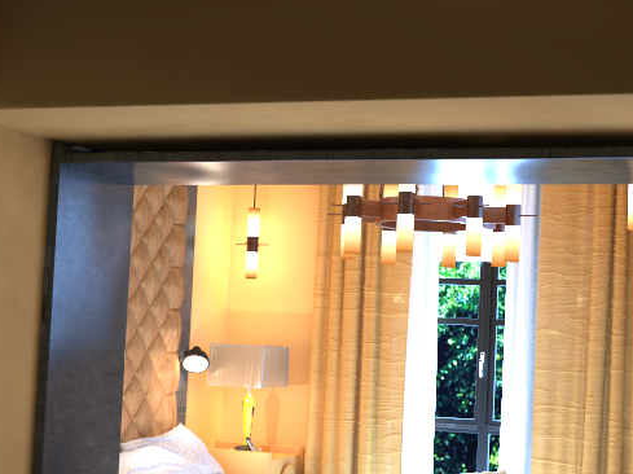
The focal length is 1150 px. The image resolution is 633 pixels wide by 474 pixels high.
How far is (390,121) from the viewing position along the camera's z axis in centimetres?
387

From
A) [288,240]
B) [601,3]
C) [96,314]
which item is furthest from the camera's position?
[288,240]

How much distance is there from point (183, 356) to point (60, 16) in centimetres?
444

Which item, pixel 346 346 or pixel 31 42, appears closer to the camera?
pixel 31 42

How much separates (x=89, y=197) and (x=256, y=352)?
3460 mm

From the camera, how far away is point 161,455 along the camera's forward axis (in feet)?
23.5

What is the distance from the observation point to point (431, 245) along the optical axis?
8.32m

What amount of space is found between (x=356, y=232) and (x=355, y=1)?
271 cm

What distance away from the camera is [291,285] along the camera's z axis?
345 inches

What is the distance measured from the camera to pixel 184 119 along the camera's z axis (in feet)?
13.3

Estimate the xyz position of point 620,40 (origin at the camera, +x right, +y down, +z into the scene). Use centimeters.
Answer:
(88, -57, 331)

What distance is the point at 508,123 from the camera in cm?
380

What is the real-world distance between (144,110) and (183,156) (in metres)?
0.49

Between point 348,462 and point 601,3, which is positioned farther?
point 348,462

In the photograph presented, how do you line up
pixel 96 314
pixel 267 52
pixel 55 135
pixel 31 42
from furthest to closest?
pixel 96 314 > pixel 55 135 > pixel 31 42 > pixel 267 52

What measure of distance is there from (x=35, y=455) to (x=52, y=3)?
5.62 ft

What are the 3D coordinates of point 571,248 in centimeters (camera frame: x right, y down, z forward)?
(178, 8, 791)

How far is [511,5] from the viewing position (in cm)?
344

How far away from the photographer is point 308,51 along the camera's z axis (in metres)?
3.66

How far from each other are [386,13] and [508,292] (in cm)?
477

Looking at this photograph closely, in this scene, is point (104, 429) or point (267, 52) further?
point (104, 429)

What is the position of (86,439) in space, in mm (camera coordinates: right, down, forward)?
(-945, 835, 4762)

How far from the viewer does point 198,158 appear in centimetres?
437
